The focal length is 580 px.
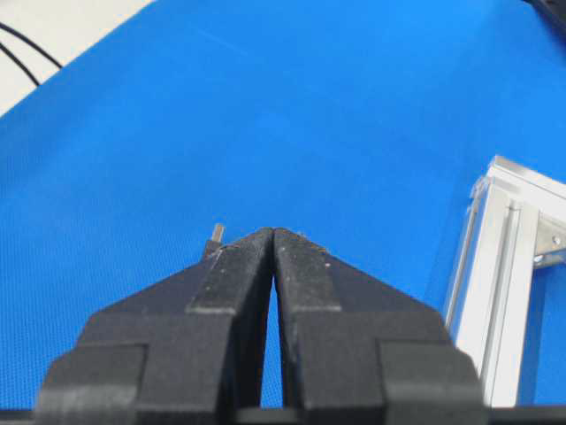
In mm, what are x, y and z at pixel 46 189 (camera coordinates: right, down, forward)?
(-113, -15, 279)

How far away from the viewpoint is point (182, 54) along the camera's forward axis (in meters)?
0.371

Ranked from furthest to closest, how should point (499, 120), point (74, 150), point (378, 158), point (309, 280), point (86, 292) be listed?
1. point (499, 120)
2. point (378, 158)
3. point (74, 150)
4. point (86, 292)
5. point (309, 280)

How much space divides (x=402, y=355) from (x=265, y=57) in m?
0.340

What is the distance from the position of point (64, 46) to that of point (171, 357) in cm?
37.8

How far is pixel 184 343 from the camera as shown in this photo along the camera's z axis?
7.2 centimetres

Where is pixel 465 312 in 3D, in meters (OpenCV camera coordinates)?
(0.081, 0.040, 0.251)

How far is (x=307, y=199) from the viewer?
312 mm

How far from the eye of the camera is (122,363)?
0.068 metres

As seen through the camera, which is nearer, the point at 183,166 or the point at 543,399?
the point at 543,399

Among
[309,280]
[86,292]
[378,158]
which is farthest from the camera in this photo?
[378,158]

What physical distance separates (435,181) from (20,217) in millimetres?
227

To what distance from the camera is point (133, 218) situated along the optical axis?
27.9cm

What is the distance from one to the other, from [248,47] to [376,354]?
0.348 meters

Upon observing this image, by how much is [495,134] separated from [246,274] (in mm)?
322

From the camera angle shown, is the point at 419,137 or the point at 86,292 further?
the point at 419,137

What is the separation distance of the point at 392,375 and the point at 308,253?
5.7cm

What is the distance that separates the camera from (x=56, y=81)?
0.333 meters

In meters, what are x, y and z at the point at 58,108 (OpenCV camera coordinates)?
(-0.122, -0.062, 0.318)

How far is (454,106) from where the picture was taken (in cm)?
39.4

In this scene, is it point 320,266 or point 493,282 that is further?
point 493,282

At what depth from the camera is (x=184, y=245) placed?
10.81 inches

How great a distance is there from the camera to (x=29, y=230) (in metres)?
0.263
